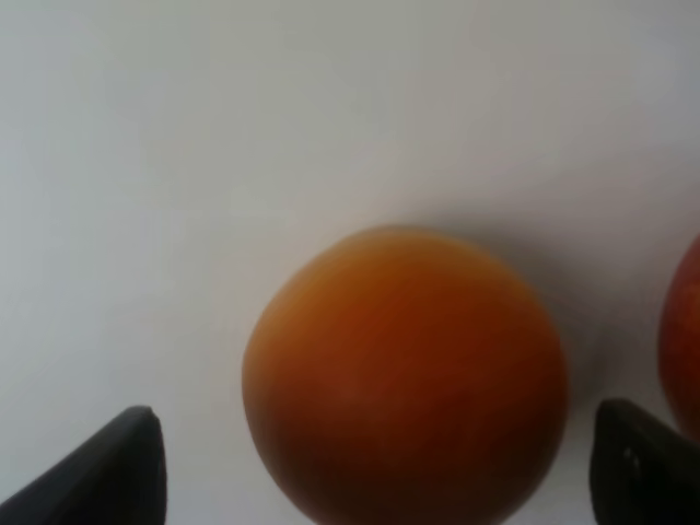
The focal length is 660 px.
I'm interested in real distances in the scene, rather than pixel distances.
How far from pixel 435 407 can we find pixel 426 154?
0.056 meters

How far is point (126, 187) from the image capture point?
14.6 cm

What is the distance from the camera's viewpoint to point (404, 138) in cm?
14.5

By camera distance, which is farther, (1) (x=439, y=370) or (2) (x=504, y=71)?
(2) (x=504, y=71)

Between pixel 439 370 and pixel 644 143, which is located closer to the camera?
pixel 439 370

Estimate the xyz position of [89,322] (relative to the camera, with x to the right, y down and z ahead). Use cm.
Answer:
(-5.9, 1.4, 15.1)

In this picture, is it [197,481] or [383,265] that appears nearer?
[383,265]

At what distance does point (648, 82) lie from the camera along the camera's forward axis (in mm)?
143

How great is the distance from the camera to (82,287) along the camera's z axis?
0.150 metres

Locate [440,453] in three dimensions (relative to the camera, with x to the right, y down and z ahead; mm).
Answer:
(16, 34, 118)

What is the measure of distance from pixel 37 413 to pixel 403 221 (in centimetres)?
9.5

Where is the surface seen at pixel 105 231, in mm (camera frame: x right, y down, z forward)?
(-54, -6, 148)

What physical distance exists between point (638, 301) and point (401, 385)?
6.8 cm

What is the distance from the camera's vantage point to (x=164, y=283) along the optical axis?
0.150 metres

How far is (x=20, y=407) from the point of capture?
0.155 m

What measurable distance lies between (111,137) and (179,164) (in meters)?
0.015

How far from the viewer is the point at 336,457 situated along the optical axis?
121 mm

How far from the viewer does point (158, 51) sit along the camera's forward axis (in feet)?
0.461

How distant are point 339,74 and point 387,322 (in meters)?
0.055

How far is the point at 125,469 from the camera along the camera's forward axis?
9.4 cm
